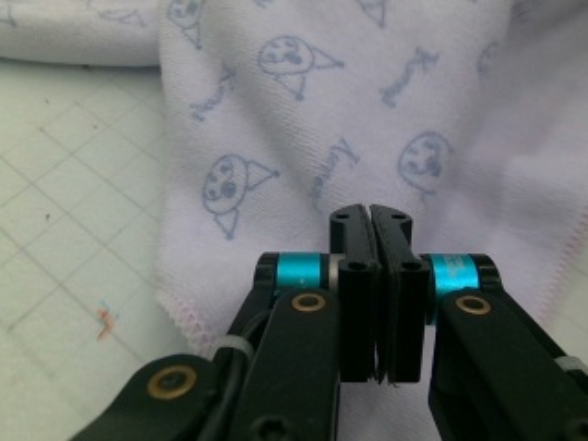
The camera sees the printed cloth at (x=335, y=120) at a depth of 0.143 m.
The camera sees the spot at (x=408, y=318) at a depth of 0.079 m.
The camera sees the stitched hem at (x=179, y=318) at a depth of 0.116 m.
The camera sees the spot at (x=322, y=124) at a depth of 0.140 m.
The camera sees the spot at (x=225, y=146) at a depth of 0.150 m.
